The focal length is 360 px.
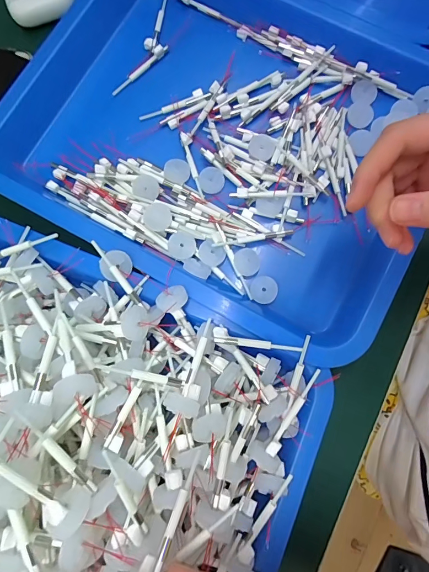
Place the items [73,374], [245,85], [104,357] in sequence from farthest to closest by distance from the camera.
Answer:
[245,85]
[104,357]
[73,374]

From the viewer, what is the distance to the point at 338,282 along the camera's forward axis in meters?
0.276

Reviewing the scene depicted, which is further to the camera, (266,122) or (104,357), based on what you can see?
(266,122)

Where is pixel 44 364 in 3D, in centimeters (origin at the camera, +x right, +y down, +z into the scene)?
(-9.3, 4.2, 20.7)

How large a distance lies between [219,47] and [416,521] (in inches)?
19.25

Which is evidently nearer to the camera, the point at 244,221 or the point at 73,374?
the point at 73,374

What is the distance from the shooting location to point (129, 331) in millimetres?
222

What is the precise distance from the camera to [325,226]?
0.280 m

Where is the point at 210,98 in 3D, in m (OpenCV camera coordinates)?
(-0.003, -0.158, 0.297)

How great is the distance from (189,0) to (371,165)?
257mm

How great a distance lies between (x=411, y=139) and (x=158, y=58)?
23.7cm

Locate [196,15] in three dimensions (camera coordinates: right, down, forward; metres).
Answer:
(-0.016, -0.243, 0.315)

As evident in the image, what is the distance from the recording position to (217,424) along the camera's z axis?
212 mm

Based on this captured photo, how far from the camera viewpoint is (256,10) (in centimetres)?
29.6

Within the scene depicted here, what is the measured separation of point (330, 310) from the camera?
0.273 metres

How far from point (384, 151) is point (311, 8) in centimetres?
19.0

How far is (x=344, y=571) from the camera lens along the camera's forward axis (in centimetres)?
98.2

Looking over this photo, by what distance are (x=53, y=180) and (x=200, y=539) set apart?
0.268 meters

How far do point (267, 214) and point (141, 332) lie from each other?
13.5cm

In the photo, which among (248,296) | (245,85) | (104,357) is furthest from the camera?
(245,85)

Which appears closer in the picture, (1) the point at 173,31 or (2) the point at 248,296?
(2) the point at 248,296

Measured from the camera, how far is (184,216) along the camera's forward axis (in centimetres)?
28.1

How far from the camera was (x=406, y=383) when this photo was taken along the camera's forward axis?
411 mm
